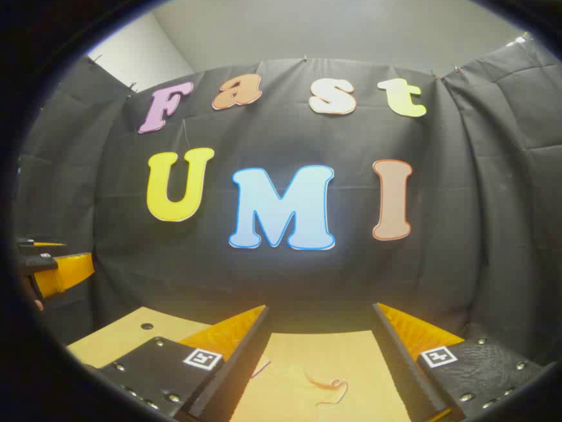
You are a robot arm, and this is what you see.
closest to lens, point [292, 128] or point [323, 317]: point [323, 317]
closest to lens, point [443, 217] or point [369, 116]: point [443, 217]
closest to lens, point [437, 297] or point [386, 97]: point [437, 297]
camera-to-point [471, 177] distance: 0.55 m
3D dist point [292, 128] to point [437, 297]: 0.94 m
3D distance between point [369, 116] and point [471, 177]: 0.52 m
